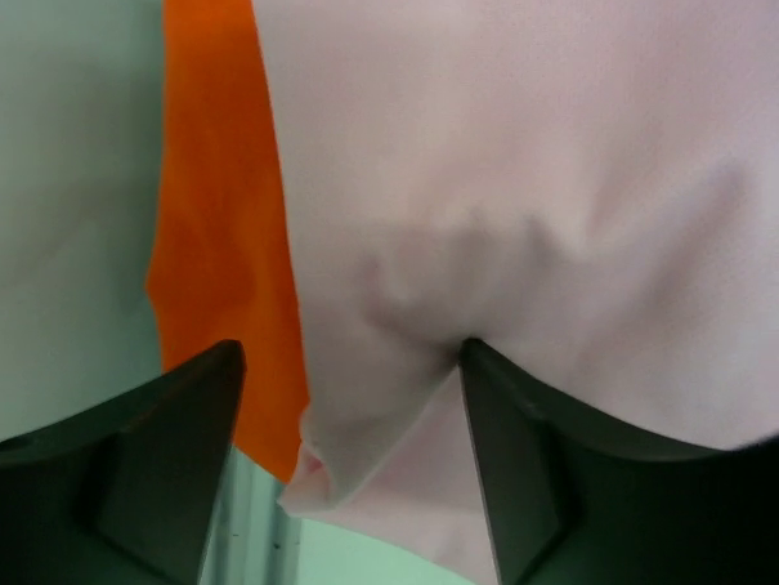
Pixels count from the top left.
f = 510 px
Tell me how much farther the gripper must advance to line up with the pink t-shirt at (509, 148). Roughly 29 millimetres ahead of the tips.
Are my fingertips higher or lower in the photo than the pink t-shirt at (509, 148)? The fingertips are lower in the photo.
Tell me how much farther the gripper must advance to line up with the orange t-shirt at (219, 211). Roughly 38 millimetres ahead of the tips.
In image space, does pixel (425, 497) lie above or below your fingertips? Pixel (425, 497) appears below the fingertips in the picture.
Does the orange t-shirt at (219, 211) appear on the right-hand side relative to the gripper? no
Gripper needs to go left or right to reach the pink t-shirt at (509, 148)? Right, that's it.
